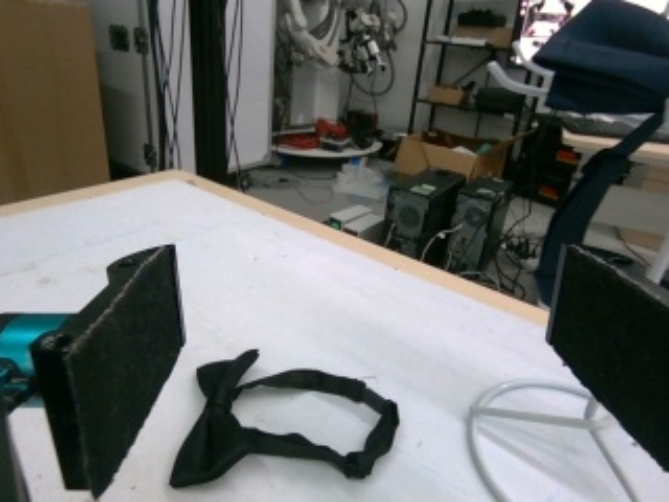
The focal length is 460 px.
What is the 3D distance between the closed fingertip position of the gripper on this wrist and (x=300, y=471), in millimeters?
190

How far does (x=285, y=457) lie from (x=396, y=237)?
151.8 cm

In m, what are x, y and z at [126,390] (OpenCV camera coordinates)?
(-0.033, 0.022, 0.070)

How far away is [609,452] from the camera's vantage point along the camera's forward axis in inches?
10.69

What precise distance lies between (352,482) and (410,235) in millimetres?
1483

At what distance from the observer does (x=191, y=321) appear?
37.6 centimetres

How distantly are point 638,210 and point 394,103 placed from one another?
2.163m

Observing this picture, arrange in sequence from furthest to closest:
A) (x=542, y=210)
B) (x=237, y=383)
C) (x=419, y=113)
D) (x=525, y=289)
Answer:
(x=419, y=113) > (x=542, y=210) > (x=525, y=289) > (x=237, y=383)

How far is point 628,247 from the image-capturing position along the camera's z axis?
2255 mm

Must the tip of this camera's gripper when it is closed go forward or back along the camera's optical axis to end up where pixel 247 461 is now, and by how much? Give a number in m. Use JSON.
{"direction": "forward", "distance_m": 0.148}

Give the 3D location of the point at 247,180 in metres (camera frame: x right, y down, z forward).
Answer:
(-0.526, -0.424, 2.733)

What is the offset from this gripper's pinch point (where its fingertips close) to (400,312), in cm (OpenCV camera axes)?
(5.4, 5.0, 30.2)

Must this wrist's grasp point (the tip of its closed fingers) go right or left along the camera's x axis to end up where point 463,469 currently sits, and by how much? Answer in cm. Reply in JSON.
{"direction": "right", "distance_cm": 7.1}

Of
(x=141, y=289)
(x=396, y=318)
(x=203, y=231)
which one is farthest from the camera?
(x=203, y=231)

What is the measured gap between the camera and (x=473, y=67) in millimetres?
3128

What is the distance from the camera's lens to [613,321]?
0.271 feet

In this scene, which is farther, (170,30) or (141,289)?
(170,30)

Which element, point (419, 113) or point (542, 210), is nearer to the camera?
point (542, 210)

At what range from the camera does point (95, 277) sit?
0.421m

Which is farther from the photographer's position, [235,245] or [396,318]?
[235,245]

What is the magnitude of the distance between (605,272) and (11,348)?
10.0 cm

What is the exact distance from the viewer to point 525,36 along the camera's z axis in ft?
4.911

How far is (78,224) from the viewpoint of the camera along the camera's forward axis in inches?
20.42

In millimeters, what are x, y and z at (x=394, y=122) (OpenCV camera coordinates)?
(454, -986, 3497)

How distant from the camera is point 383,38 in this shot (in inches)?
121.14

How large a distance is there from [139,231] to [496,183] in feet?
5.470

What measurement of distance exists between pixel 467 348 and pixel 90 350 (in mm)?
351
